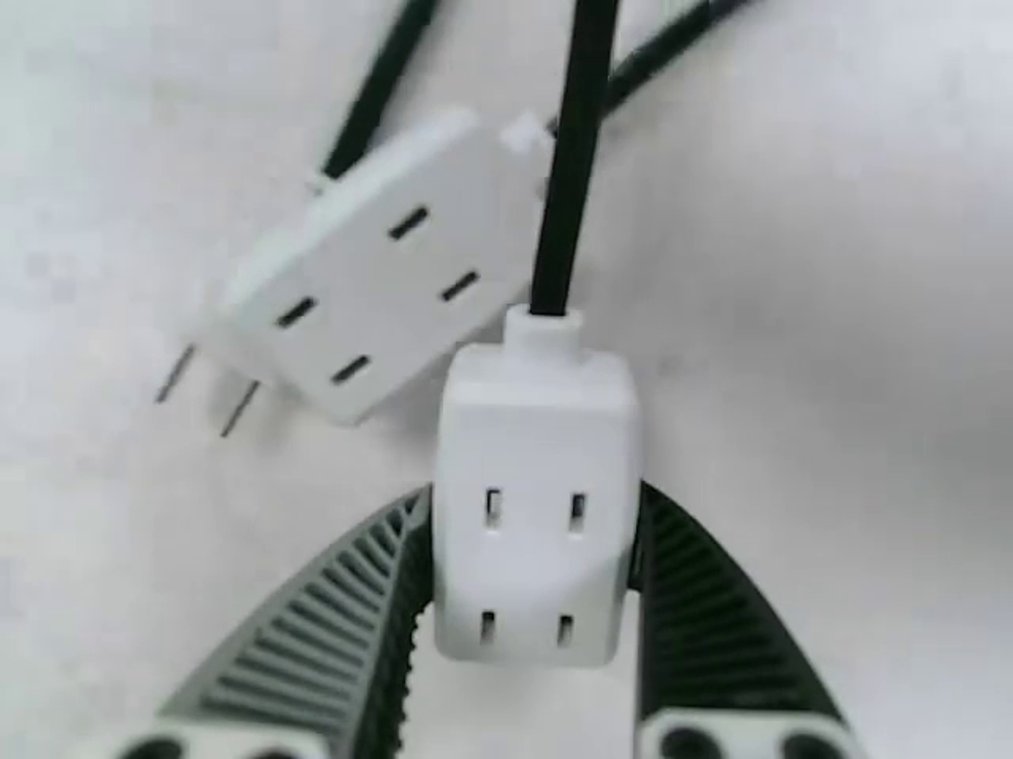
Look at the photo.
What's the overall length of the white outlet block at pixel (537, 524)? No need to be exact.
About 54 millimetres.

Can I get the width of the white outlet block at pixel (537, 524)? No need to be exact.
About 31 millimetres.

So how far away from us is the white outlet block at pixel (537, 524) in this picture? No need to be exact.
About 106 millimetres.

